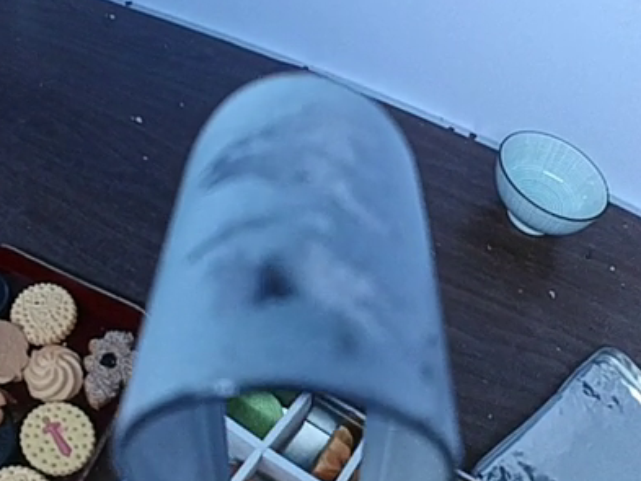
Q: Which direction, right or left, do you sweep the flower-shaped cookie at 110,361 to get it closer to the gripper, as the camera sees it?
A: right
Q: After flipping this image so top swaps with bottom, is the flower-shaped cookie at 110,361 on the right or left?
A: left
